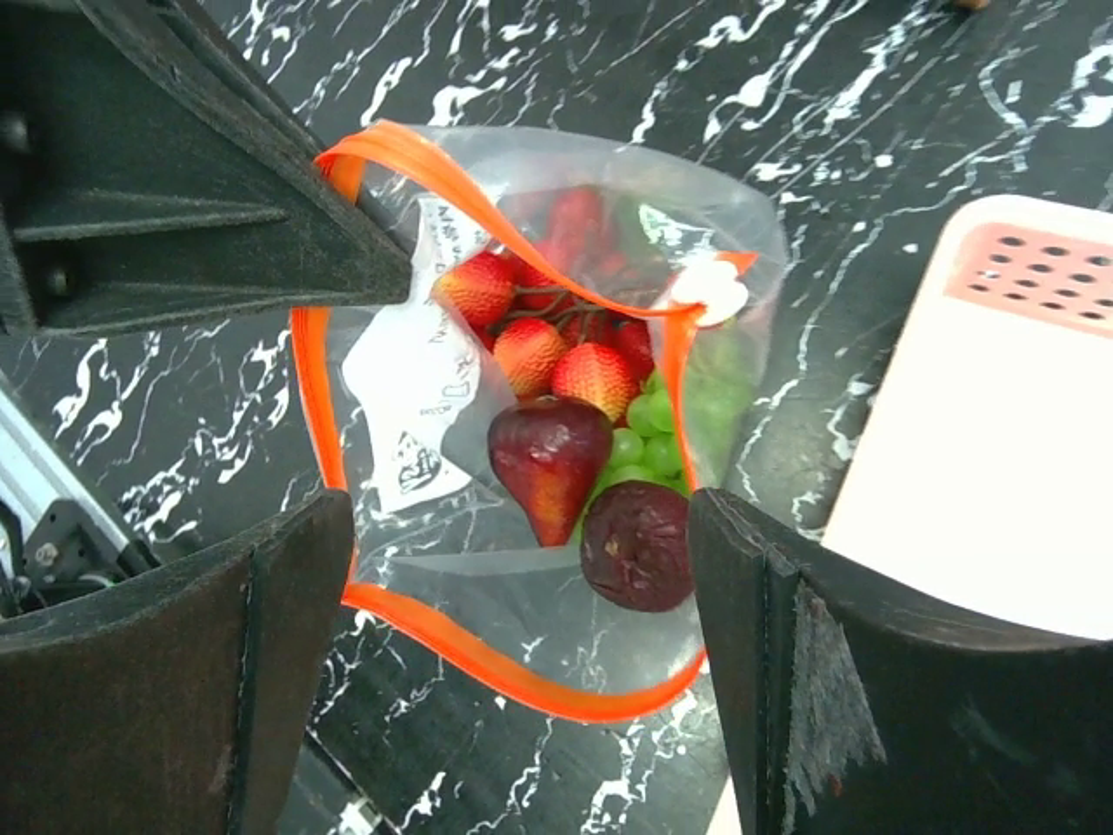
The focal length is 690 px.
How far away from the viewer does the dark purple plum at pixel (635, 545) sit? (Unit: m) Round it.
0.24 meters

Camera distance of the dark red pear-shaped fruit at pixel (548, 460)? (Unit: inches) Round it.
10 inches

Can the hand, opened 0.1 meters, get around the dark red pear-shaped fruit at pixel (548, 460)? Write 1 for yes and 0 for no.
1

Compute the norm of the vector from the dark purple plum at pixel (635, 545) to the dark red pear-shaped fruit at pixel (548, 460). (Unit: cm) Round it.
5 centimeters

